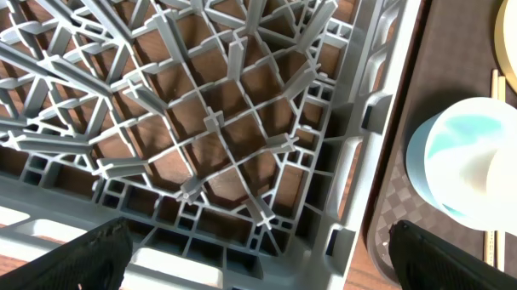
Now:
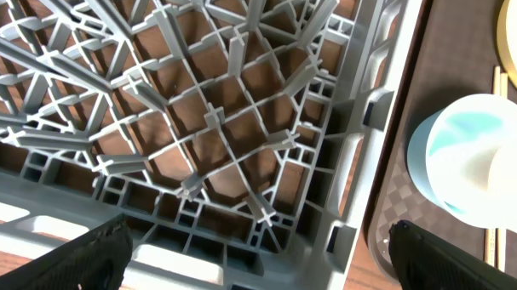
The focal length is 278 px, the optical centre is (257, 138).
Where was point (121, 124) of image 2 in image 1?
[121, 128]
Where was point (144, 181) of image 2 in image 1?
[144, 184]
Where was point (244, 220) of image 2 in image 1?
[243, 223]
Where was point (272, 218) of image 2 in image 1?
[271, 222]
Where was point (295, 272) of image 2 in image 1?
[295, 275]
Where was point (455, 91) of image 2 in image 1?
[453, 94]
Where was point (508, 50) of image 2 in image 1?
[505, 53]
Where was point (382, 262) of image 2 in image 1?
[381, 265]
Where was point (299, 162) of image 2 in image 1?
[298, 165]
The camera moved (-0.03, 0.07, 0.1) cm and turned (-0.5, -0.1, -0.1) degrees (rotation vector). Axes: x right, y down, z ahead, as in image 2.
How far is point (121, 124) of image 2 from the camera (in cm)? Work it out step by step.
In image 1: (121, 128)
Lens distortion: small
Without the rotation = (121, 128) rotated by (0.5, 0.1, 0.1) degrees = (122, 125)
Parallax in x = 122 - 121 = 1 px, too small to triangulate
Depth ~ 24.7 cm
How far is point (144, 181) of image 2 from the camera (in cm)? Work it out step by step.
In image 1: (144, 184)
Lens distortion: small
Without the rotation = (144, 184) rotated by (0.5, 0.1, 0.1) degrees = (145, 181)
Parallax in x = 145 - 144 = 1 px, too small to triangulate
Depth ~ 24.4 cm
